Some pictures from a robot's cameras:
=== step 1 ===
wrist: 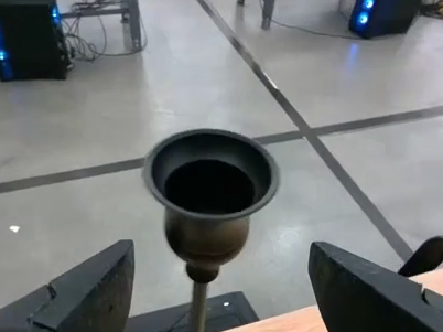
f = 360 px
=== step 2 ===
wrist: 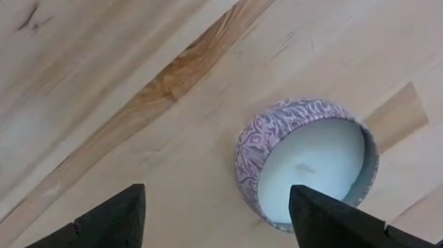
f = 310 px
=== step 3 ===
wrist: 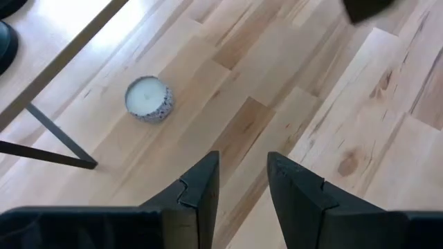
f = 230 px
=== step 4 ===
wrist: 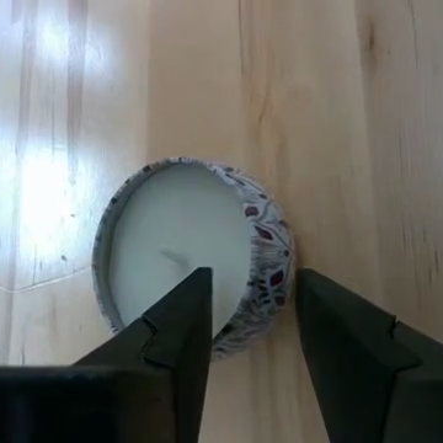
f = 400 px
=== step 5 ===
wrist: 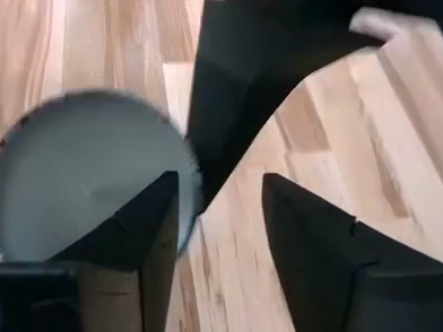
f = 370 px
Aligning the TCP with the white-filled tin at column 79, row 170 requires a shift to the left.
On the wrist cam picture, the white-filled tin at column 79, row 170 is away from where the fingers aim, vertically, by 0.011 m up.
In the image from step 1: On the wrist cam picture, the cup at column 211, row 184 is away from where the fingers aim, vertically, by 0.026 m up.
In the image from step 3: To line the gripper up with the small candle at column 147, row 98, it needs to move 0.111 m to the left.
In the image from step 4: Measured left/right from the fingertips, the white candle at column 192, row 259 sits 0.018 m to the left.
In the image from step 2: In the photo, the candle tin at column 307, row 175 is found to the right of the gripper.
